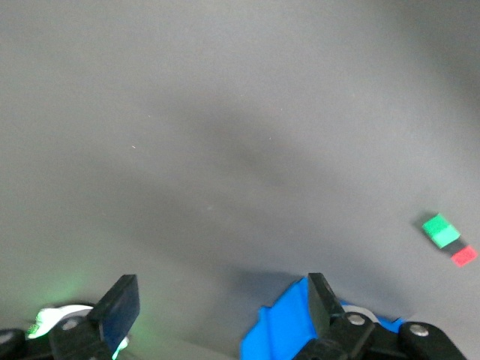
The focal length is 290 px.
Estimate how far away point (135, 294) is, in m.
0.149
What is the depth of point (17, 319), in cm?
63.7
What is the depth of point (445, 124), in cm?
44.4
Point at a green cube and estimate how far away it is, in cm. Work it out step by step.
Position in the image: (442, 232)
Opposite edges: (432, 238), (449, 223)
Span in the image = √((449 − 432)² + (238 − 223)²) = 23 px
Real span ≈ 3.8 cm
Distance from the camera = focal length × real span ÷ span in the image = 290 × 3.8 ÷ 23 = 47.9 cm
